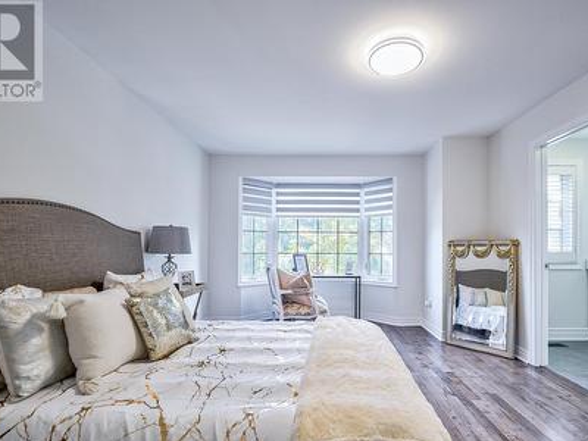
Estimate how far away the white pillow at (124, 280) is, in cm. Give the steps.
Opposite edges: (103, 282), (151, 276)
Actual size ≈ 33.6 cm
Size in the image = √((151 − 103)² + (282 − 276)²) = 48 px
Focal length ≈ 320 px
Distance = focal length × actual size / size in the image = 320 × 33.6 / 48 = 224.0 cm
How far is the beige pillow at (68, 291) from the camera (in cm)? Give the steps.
Opposite edges: (44, 292), (97, 289)
Actual size ≈ 32.0 cm
Size in the image = √((97 − 44)² + (292 − 289)²) = 53 px
Distance = focal length × actual size / size in the image = 320 × 32.0 / 53 = 193.2 cm
